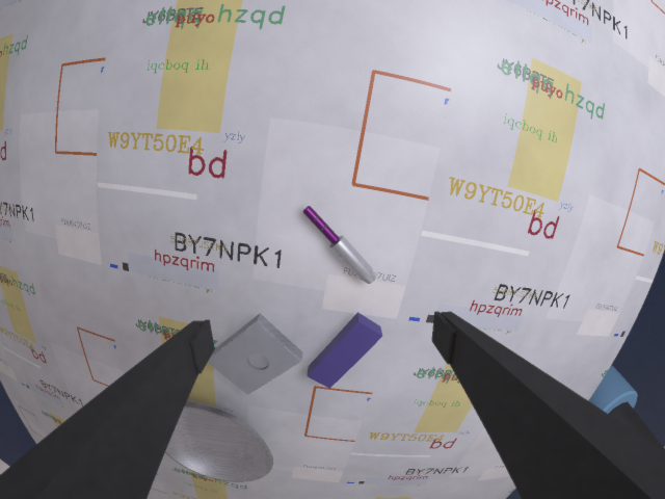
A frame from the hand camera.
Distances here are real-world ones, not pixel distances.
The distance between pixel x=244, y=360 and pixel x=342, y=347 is 8 cm.
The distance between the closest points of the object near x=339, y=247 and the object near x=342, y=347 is 3 cm.
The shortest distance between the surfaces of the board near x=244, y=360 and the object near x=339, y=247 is 8 cm.
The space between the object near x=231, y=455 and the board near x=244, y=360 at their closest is 3 cm.
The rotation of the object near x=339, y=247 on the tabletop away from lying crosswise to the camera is 49°.
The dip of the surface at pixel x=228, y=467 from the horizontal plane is 42°.
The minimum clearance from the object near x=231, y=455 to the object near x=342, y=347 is 8 cm.
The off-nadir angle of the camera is 20°.
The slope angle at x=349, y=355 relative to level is 0°.
